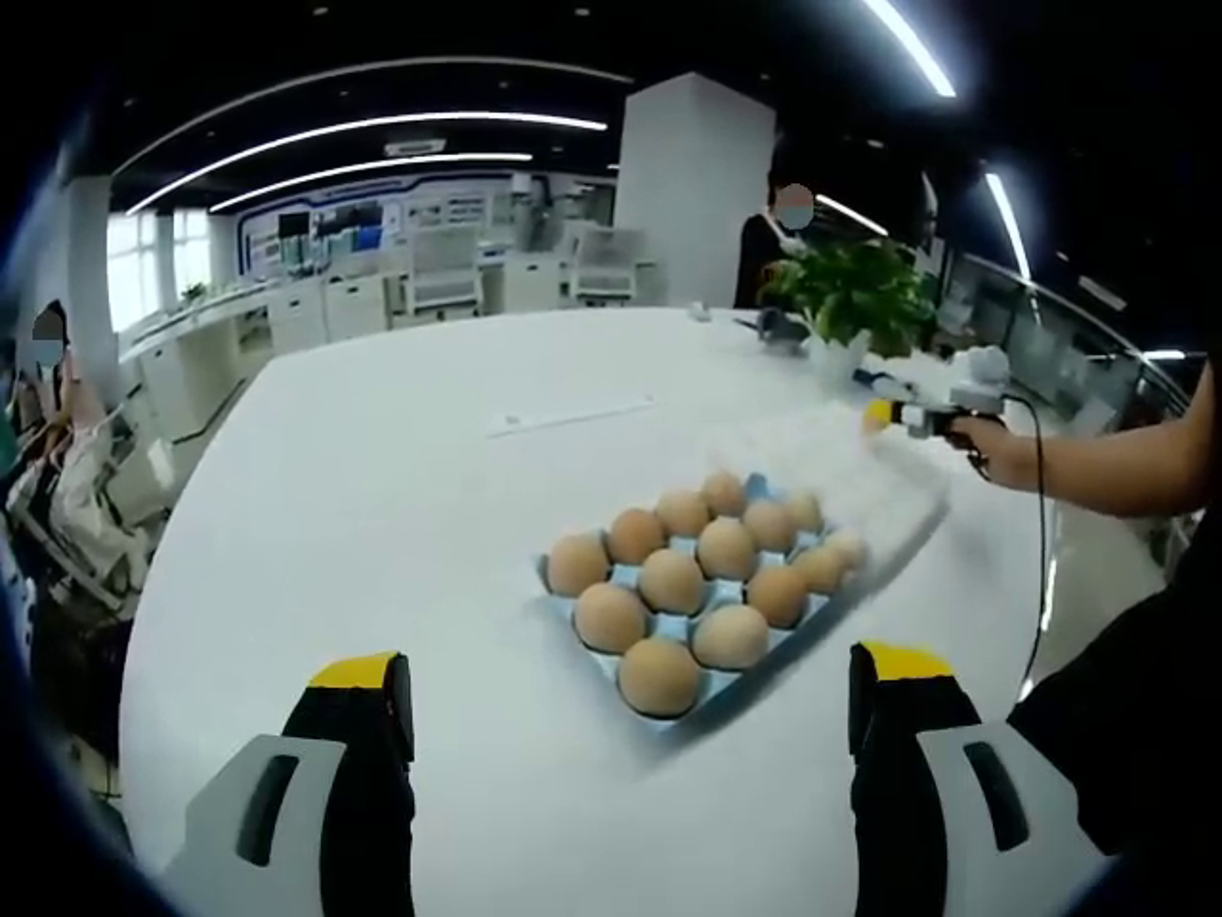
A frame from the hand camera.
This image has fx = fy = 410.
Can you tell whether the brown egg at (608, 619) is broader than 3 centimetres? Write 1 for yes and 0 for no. 1
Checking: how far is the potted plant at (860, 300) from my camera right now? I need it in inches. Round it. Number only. 25
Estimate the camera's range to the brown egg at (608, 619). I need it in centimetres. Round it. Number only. 21
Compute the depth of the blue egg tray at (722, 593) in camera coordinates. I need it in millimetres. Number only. 246
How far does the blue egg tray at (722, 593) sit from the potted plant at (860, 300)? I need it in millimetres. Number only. 685
